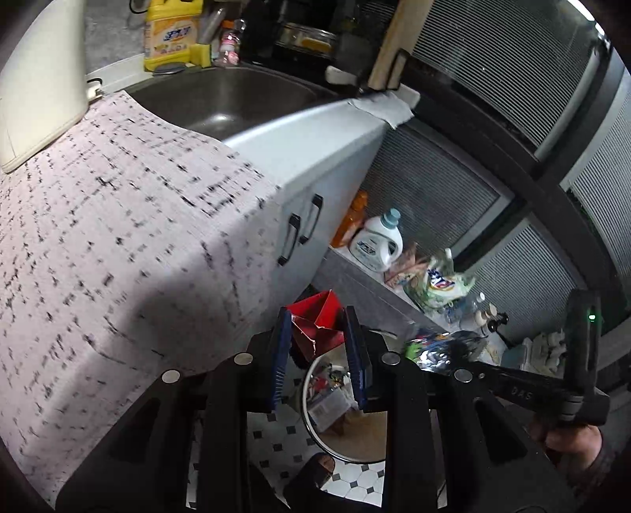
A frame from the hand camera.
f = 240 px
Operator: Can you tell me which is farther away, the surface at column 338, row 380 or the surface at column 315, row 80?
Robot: surface at column 338, row 380
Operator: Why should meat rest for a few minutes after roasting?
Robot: Resting lets the juices settle back through the meat, so less is lost when it is cut.
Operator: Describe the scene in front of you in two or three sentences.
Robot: You are in a kitchen, looking down past your black gripper, which is holding something red above a round bin. A surface with a speckled white covering is on the left, with a metal sink behind it. Bottles and bags sit on a ledge by the textured window panes on the right.
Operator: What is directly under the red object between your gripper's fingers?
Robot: A round bin with some trash in it is under the red object.
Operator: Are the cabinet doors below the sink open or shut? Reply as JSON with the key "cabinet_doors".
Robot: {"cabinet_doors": "shut"}
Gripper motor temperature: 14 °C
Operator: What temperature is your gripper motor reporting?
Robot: 14 °C.
